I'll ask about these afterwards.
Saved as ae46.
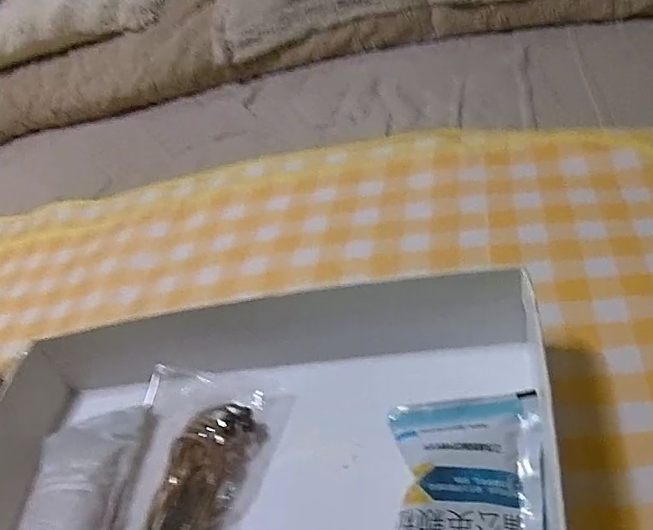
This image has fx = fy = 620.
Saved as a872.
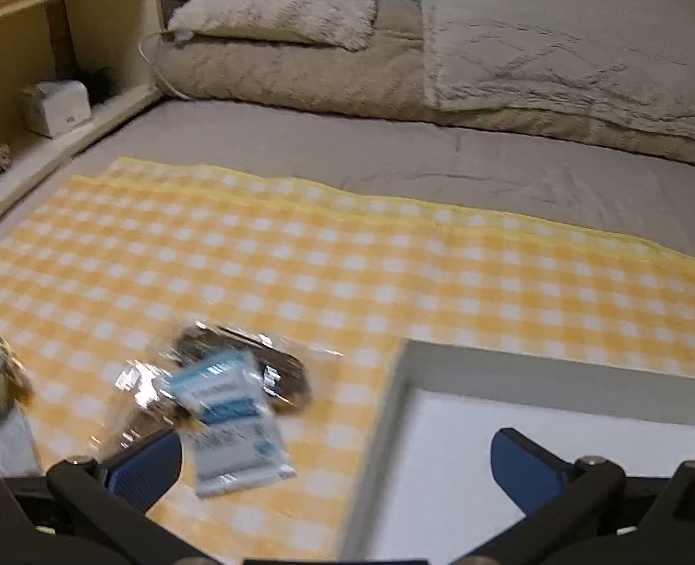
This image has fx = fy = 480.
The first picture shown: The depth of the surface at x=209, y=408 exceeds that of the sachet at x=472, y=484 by 9.6 cm.
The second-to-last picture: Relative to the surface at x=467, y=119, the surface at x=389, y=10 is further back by 21.3 cm.
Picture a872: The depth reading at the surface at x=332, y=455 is 31.3 cm.
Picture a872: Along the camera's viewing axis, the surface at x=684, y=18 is 72.2 cm out.
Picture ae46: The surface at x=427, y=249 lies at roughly 41.2 cm from the camera.
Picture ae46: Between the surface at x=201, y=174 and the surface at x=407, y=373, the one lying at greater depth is the surface at x=201, y=174.
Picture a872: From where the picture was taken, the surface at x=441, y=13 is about 79.6 cm away.
